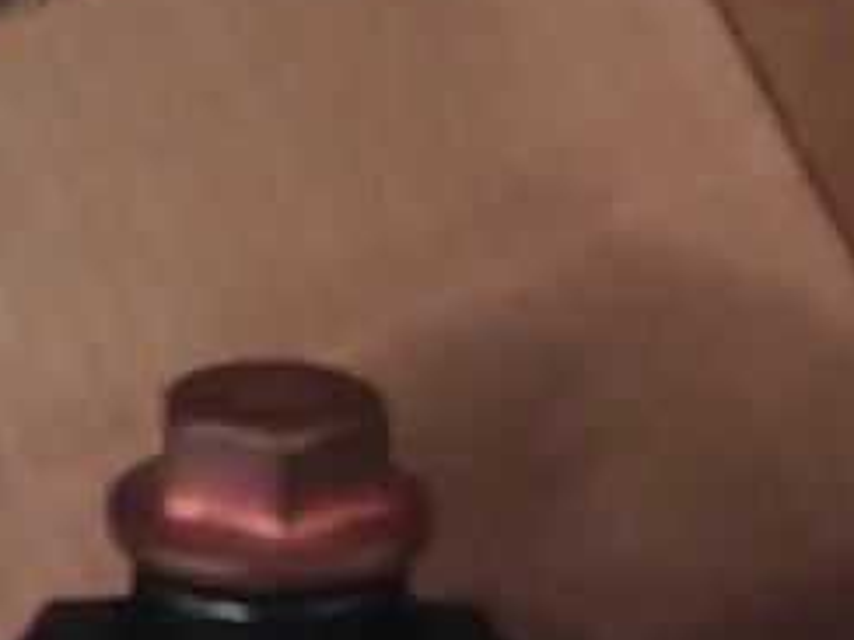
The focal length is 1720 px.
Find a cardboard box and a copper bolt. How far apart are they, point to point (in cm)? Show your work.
Cardboard box: pixel (540, 19), depth ≈ 15.1 cm
Copper bolt: pixel (274, 491), depth ≈ 9.9 cm
Gap across the image ≈ 4.2 cm
Depth gap = 15.1 - 9.9 = 5.2 cm
Total distance = √(gap across the image² + depth gap²) = √(4.2² + 5.2²) = 6.7 cm
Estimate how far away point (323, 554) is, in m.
0.10
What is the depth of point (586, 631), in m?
0.14
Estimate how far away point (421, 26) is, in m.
0.15
